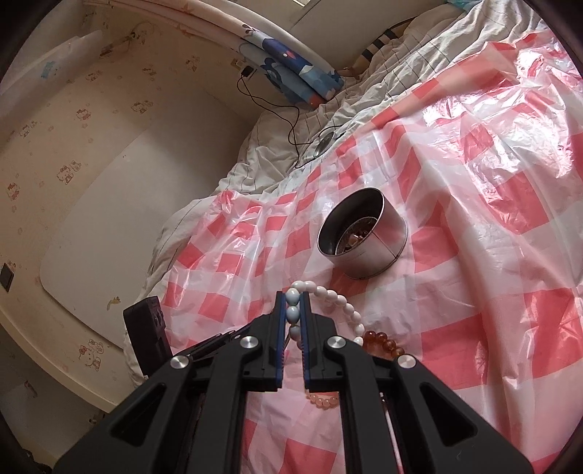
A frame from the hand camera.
Seen from the camera, the spot at (253, 91) lies at a depth of 954 millimetres.
Looking through the camera, the spot at (263, 275) is about 422 millimetres away.
From the look of it, the spot at (223, 359) is 66 millimetres from the camera.
Comparing how far the spot at (275, 179) and the spot at (377, 326) are from the camera, the nearer is the spot at (377, 326).
The spot at (219, 191) appears at a camera distance of 700 millimetres.
